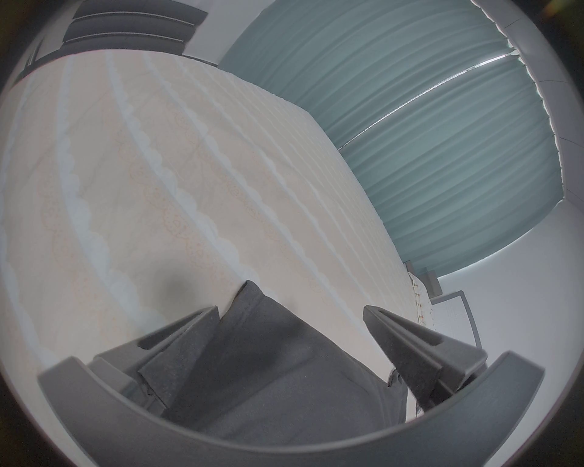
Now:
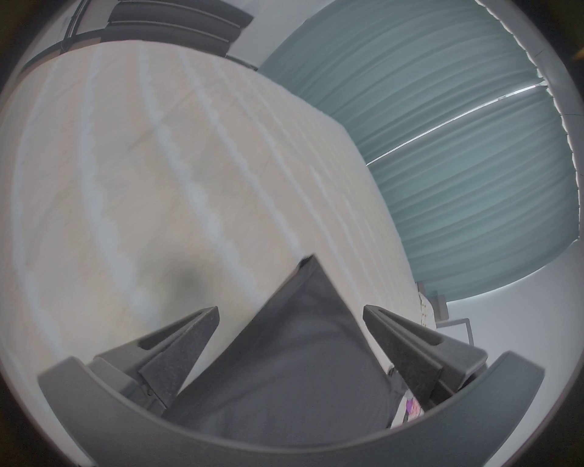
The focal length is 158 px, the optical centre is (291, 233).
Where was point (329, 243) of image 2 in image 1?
[290, 246]
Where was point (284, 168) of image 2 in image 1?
[218, 156]
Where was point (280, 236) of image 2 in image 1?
[205, 251]
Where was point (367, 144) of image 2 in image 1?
[337, 127]
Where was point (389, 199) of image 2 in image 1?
[366, 182]
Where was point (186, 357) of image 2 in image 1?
on the gripper
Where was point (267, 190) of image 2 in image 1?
[185, 188]
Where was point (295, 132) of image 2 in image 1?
[241, 115]
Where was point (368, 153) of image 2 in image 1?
[340, 137]
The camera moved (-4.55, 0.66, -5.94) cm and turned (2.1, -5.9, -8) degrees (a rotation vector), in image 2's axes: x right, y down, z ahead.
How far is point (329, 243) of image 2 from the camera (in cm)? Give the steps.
Same point in image 1: (290, 246)
Lens distortion: small
With the camera's turn undone = (290, 246) rotated by (-2.1, 5.9, 8) degrees = (304, 253)
Shift in x = 304 - 329 = -25 px
Pixels from centre = 304 - 291 = 13 px
Depth = (focal length * move right - pixels from centre * move ahead) / shift = (158 * (-4.55) - 13 * (-5.94)) / (-25) = (-718.9 - (-77.22)) / (-25) = -641.68 / (-25) = 25.7 cm
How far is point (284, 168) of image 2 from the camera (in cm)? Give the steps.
Same point in image 1: (218, 156)
Lens distortion: too large to triangulate
Depth by eye ~ 23.8 cm
